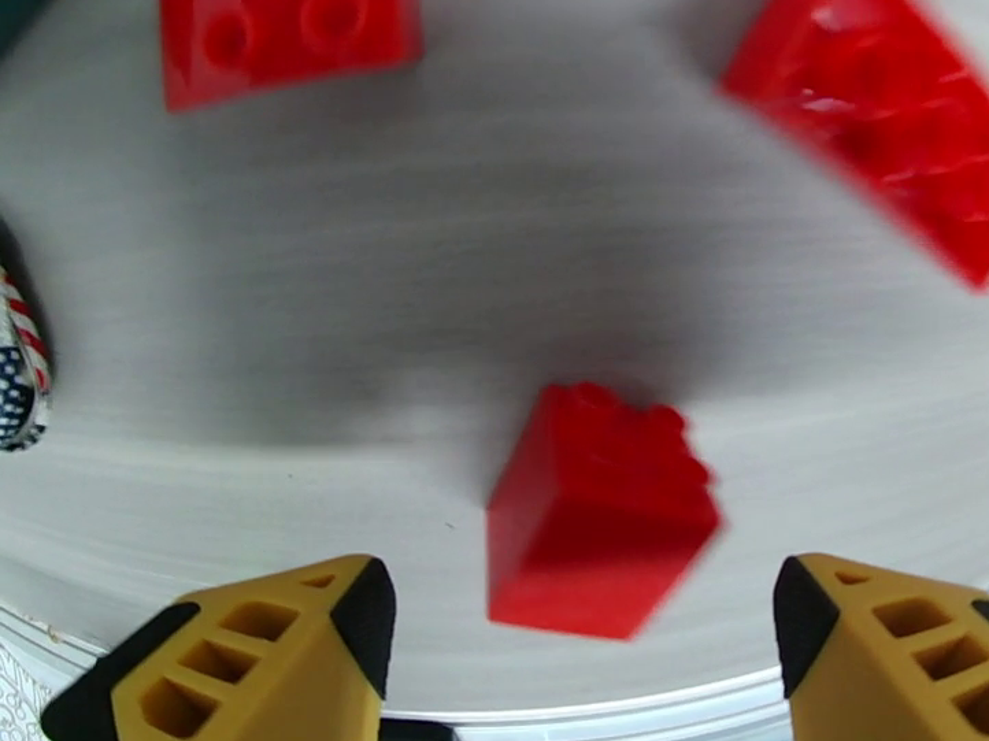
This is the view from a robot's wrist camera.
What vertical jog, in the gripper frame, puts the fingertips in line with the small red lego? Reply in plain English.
Jog 0.5 inches up.

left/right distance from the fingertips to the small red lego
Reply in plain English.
Roughly 0.1 inches right for the small red lego.

